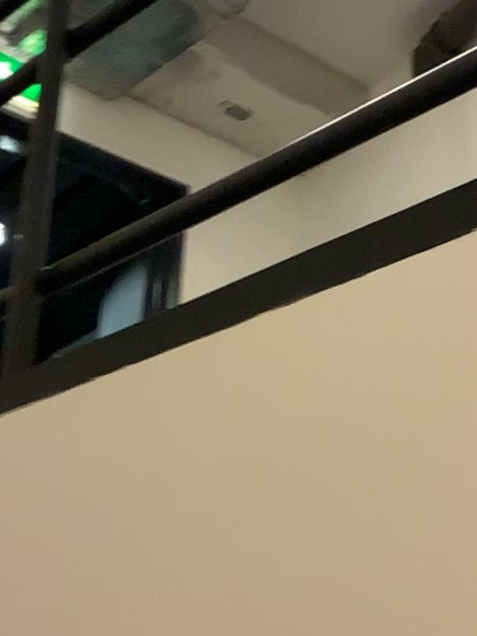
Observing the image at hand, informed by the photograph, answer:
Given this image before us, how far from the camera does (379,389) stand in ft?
3.41

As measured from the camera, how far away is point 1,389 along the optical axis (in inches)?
59.1

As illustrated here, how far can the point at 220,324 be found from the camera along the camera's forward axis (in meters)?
1.23

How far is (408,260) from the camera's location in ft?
3.53

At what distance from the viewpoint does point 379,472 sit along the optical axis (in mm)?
1007

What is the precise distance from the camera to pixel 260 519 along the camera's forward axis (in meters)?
1.09
